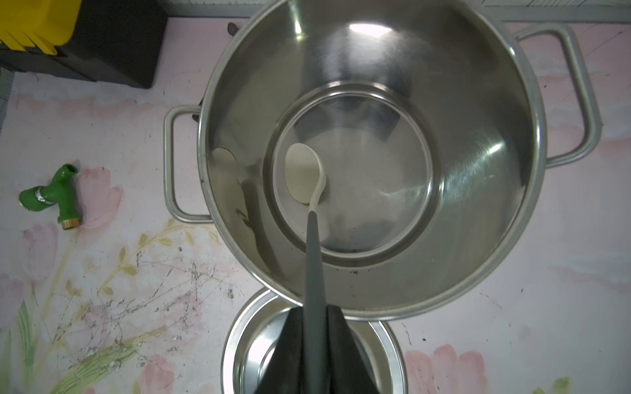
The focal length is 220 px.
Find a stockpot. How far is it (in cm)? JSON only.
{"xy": [477, 170], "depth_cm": 22.1}
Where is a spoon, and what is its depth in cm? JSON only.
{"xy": [313, 239], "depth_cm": 13.5}
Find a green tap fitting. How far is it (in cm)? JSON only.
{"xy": [55, 194], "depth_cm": 37.6}
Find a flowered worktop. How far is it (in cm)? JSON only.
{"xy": [136, 273], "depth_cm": 36.9}
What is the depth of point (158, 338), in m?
0.352
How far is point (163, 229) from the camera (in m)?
0.370
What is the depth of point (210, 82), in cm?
19.0
